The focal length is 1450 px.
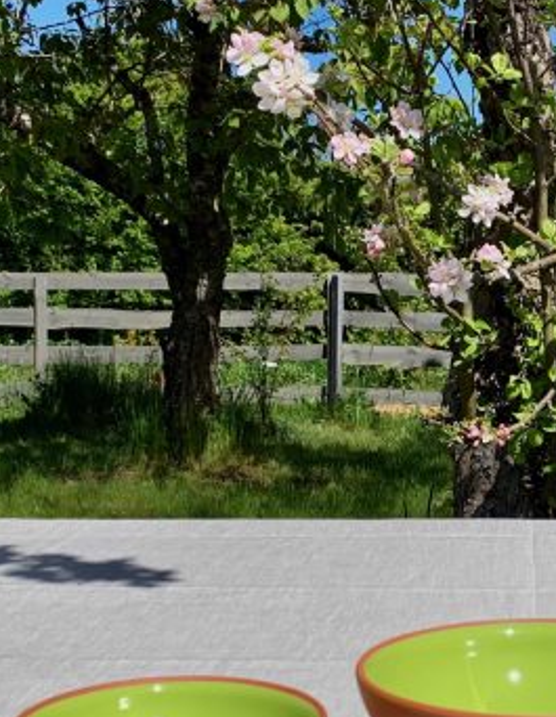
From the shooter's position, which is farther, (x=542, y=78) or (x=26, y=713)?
(x=542, y=78)

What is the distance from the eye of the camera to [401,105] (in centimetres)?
300

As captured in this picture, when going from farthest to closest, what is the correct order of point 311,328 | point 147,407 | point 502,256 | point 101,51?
1. point 311,328
2. point 147,407
3. point 101,51
4. point 502,256

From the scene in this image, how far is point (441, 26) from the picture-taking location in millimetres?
3459

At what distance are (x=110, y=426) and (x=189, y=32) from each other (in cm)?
242

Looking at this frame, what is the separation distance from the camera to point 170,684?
4.13 feet

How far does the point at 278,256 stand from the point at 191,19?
184 inches

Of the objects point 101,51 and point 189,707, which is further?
point 101,51

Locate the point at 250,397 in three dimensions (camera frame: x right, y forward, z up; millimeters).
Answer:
(-158, 8501, -227)

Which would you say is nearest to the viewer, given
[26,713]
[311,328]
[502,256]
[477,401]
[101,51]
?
[26,713]

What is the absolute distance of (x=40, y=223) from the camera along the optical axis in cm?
695

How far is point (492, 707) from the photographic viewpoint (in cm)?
128

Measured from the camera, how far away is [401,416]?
9185 millimetres

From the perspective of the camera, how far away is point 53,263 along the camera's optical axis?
455 inches

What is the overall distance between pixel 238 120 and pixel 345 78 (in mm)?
2995

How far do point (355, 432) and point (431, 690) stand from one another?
288 inches

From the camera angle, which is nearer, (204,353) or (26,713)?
(26,713)

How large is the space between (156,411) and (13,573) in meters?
5.78

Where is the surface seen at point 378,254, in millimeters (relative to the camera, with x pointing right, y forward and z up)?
(219, 3137, 225)

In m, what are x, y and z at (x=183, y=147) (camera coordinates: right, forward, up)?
(-0.50, 7.71, 1.12)

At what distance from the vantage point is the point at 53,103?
21.9 feet

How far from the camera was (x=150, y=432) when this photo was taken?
7.52m

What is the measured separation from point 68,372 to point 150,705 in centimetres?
739
